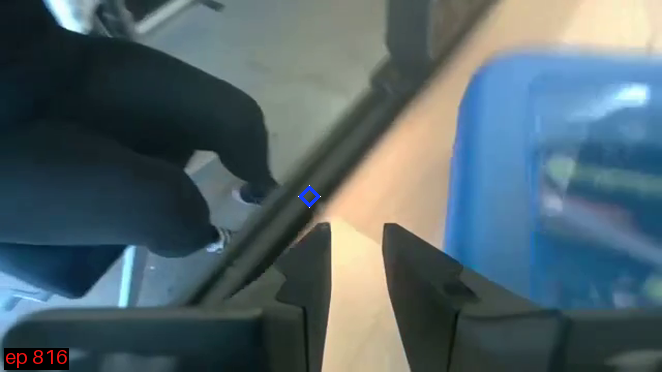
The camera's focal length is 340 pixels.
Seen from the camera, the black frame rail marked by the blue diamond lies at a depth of 16.5 cm.
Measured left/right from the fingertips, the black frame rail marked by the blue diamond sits 2.0 cm left.
